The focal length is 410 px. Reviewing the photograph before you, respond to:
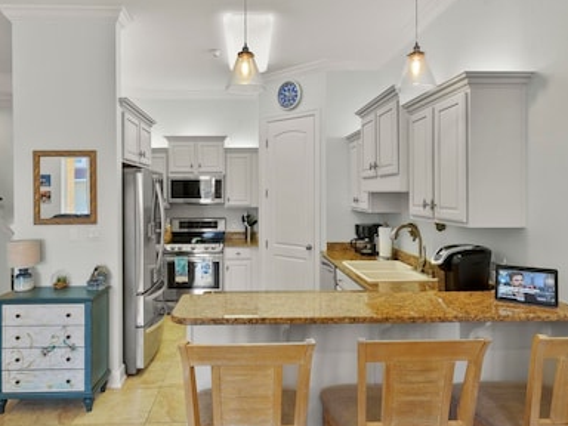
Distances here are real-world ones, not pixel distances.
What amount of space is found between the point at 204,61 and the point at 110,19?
135 centimetres

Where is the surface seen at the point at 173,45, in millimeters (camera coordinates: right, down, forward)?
(-1045, -1586, 3742)

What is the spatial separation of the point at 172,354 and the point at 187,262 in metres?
1.40

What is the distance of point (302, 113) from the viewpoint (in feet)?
14.8

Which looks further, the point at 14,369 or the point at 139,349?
the point at 139,349

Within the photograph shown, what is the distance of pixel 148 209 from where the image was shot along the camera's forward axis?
3.51m

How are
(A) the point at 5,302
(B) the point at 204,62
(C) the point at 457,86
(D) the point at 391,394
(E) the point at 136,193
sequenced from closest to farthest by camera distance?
(D) the point at 391,394
(C) the point at 457,86
(A) the point at 5,302
(E) the point at 136,193
(B) the point at 204,62

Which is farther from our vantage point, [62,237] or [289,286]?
[289,286]

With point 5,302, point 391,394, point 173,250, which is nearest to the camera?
point 391,394

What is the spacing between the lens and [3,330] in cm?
269

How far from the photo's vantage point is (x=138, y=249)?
328 centimetres

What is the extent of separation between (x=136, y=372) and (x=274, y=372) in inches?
97.8

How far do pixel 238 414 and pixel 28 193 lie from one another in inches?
98.9

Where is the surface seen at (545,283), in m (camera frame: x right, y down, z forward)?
(1.15, 0.30, 1.93)

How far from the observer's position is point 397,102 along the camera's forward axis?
304 centimetres

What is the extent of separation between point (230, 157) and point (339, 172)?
1.59 metres

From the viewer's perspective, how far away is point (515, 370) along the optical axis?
2.01 meters

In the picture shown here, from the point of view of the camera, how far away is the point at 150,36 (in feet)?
11.5

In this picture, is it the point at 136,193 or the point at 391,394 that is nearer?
the point at 391,394

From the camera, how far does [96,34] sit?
297cm

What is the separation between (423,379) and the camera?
141cm

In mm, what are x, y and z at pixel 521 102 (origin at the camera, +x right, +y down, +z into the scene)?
(1209, -573, 2172)

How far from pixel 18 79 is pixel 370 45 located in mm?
3014
